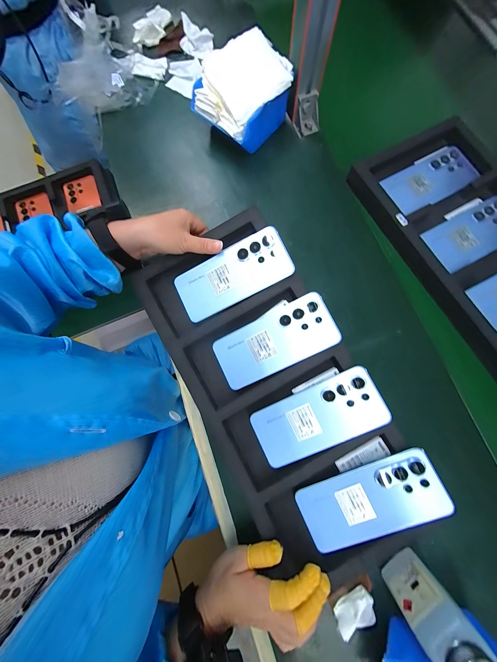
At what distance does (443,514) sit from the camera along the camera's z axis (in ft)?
0.809

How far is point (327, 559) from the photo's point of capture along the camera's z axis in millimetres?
263

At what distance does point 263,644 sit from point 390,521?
0.754ft

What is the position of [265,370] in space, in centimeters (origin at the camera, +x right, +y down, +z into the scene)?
(2.3, 5.5, 29.9)

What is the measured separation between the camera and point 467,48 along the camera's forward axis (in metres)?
0.864

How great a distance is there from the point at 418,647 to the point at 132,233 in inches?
22.91

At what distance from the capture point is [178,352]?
0.991 feet

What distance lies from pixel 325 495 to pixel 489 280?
1.328 feet

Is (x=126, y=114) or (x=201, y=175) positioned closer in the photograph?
(x=201, y=175)

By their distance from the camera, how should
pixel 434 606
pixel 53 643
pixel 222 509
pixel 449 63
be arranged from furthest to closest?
pixel 449 63
pixel 222 509
pixel 434 606
pixel 53 643

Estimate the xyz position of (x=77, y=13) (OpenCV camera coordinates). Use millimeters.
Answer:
(-277, -514, 343)

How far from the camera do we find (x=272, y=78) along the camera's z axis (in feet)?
1.052

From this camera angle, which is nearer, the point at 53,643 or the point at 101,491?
the point at 53,643

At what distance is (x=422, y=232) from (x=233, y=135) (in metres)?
0.347

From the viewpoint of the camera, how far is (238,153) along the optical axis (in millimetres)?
393

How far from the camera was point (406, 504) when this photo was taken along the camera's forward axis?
0.841ft

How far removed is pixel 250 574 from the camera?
0.244 metres

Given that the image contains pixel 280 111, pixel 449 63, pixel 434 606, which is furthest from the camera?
pixel 449 63

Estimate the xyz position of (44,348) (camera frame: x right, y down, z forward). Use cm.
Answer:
(-19.1, 1.6, 19.8)

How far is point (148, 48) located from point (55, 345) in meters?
0.671

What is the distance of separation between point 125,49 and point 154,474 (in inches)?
27.81

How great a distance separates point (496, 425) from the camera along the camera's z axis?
349 millimetres

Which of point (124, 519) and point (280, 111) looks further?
point (280, 111)
